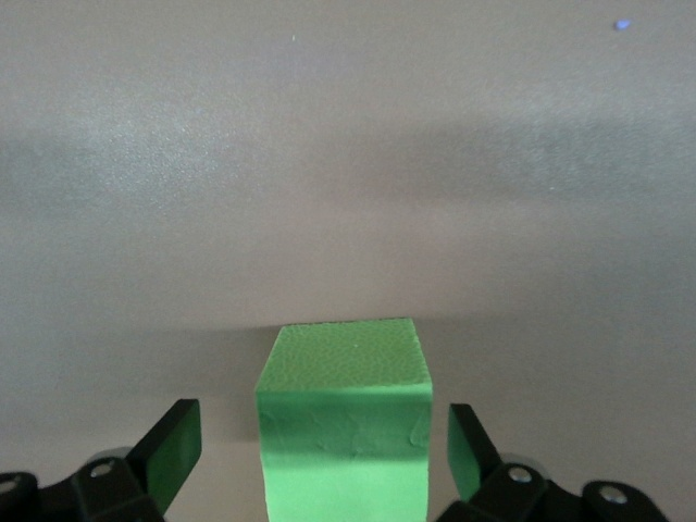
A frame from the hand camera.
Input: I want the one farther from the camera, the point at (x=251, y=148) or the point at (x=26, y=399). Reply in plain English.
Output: Looks like the point at (x=26, y=399).
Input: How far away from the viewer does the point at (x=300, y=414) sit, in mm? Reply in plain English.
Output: It's roughly 144 millimetres from the lens.
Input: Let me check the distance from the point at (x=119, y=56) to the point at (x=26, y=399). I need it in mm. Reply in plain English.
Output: The distance is about 174 millimetres.
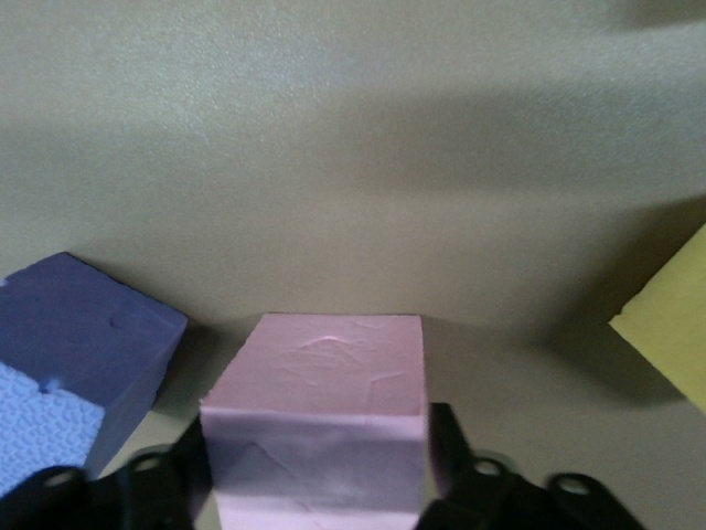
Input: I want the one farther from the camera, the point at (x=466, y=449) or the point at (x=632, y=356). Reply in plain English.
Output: Looks like the point at (x=632, y=356).
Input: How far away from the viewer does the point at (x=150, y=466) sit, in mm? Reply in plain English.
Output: It's roughly 109 millimetres from the lens.
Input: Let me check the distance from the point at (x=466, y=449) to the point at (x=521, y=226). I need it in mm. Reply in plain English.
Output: The distance is about 79 millimetres.
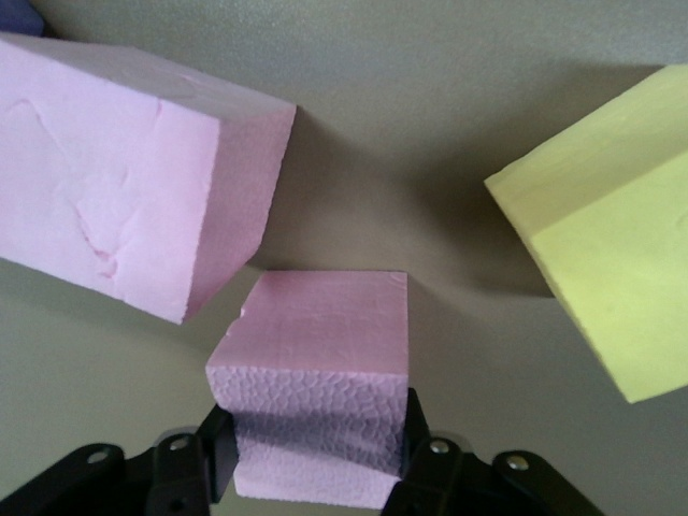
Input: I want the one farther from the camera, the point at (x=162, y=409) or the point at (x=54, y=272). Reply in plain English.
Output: Looks like the point at (x=162, y=409).
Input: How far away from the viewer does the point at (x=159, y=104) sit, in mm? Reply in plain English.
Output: It's roughly 94 millimetres from the lens.
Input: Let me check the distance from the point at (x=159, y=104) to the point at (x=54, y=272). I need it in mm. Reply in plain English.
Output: The distance is about 61 millimetres.
